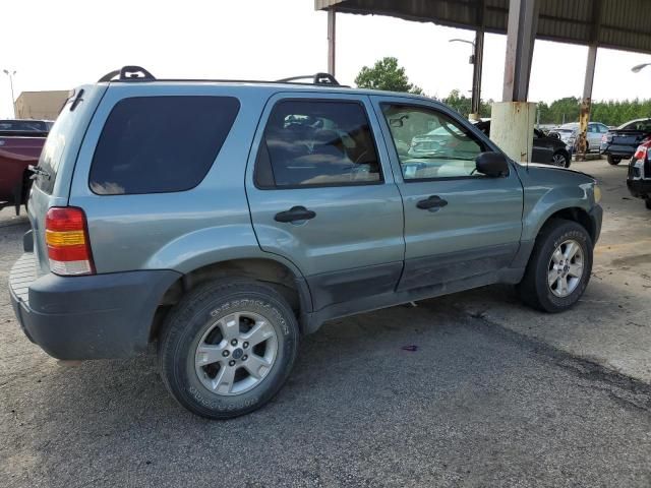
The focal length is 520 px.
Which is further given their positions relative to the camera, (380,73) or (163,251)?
(380,73)

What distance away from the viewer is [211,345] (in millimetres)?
2898

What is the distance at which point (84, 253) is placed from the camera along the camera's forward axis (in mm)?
2502

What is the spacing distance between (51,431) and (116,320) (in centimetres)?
81

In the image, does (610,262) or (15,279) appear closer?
(15,279)

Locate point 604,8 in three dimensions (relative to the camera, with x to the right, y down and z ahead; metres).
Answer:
(11.52, -9.71, 21.44)

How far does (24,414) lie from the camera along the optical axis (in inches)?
118

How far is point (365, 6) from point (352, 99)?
1420 cm

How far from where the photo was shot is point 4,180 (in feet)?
25.8

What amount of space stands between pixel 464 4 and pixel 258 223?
18732mm

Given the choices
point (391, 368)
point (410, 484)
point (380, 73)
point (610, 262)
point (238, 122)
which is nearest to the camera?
point (410, 484)

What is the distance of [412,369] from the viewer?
352 cm

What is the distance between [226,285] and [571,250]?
3.09m

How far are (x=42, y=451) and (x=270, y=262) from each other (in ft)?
5.00

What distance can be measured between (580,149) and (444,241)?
64.5 feet

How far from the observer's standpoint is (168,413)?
3027 mm

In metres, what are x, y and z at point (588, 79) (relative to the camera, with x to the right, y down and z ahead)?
(10.33, -6.45, 20.41)

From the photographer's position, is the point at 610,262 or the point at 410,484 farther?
the point at 610,262

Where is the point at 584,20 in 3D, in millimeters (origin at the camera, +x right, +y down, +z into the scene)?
(10586, -9130, 21250)

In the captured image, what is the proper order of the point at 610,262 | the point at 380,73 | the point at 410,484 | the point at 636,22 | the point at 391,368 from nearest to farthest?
the point at 410,484 < the point at 391,368 < the point at 610,262 < the point at 636,22 < the point at 380,73

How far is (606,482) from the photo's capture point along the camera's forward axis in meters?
2.38

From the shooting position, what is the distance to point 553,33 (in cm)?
2083

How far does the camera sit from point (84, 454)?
263 cm
